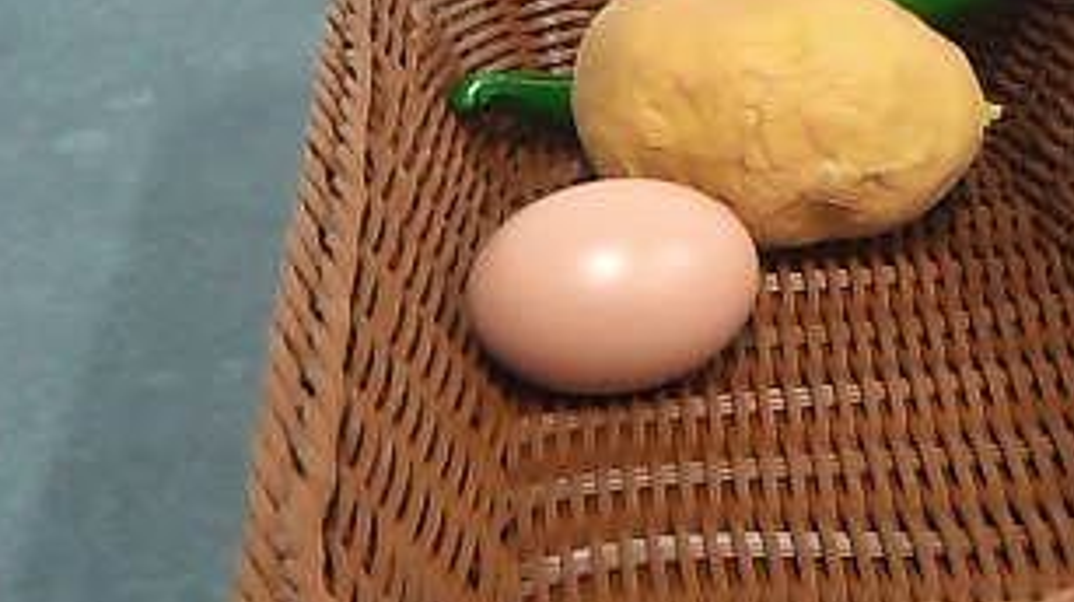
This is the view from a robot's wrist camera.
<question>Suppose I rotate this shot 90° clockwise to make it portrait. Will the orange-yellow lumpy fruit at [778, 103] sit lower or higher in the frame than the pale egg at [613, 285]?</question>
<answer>Lower.</answer>
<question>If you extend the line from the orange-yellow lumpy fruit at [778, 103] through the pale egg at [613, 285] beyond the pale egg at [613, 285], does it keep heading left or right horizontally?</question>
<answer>Left.</answer>
